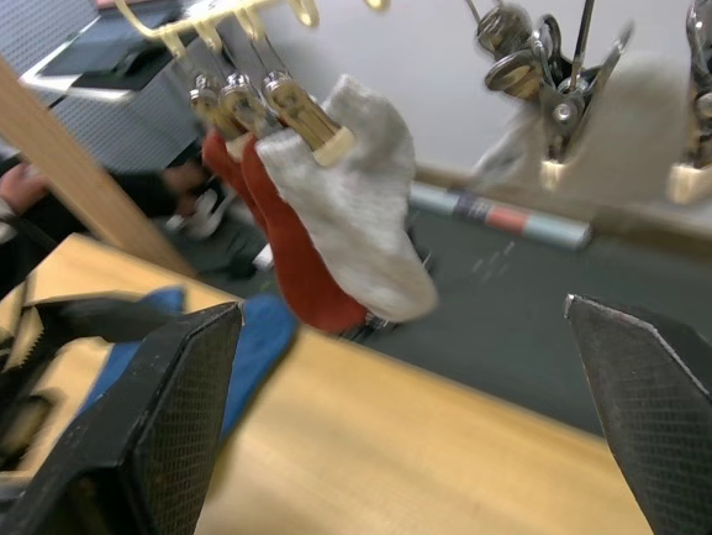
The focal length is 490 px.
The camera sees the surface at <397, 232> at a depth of 26 cm.
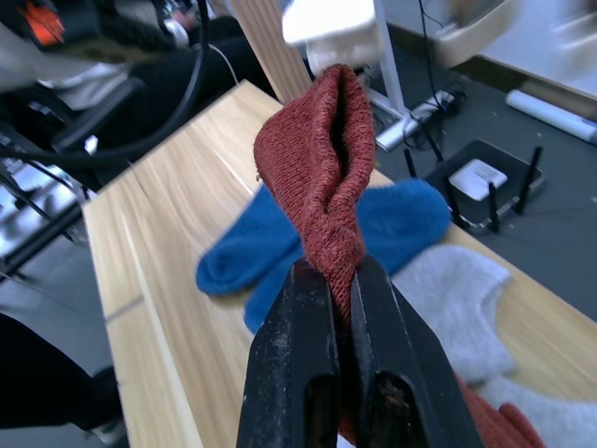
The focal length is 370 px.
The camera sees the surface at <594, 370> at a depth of 19 cm.
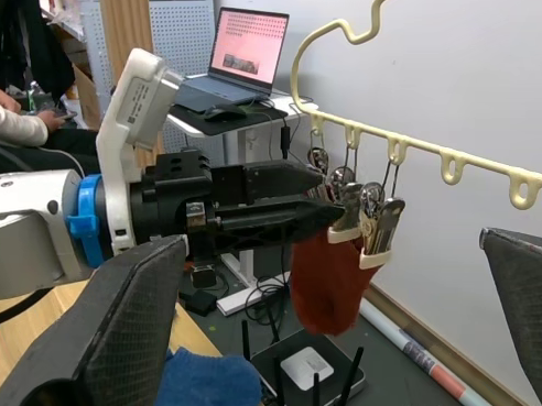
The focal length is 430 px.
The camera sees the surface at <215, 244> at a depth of 22 cm.
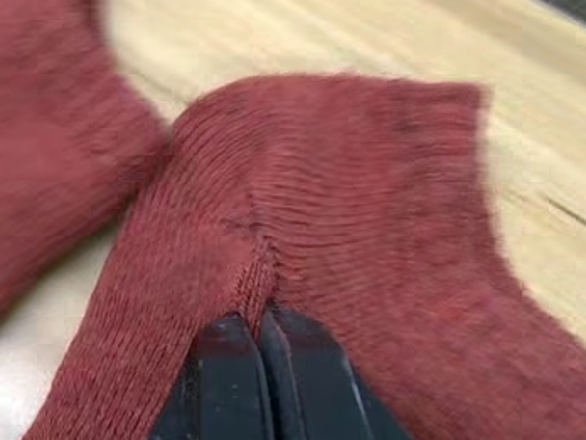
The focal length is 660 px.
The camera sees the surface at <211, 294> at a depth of 10 cm.
